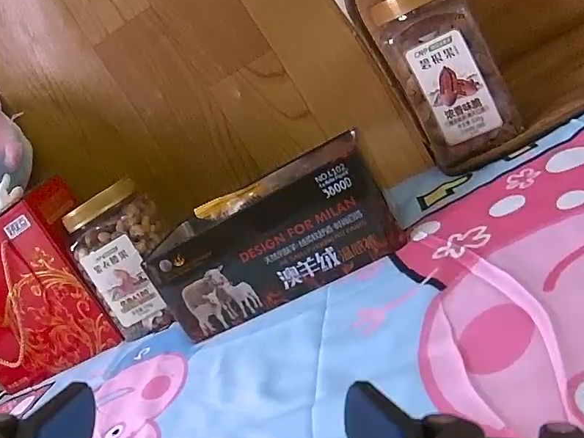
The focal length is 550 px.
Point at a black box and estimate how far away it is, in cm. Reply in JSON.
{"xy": [315, 219], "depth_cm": 40.2}
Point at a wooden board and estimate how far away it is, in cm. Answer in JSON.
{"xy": [164, 40], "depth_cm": 58.7}
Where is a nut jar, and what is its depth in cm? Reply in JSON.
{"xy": [115, 230], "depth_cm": 55.2}
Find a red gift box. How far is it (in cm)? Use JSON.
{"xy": [13, 292], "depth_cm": 59.8}
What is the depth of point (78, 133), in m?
0.655
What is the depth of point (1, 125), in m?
0.597
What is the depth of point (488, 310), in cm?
26.2
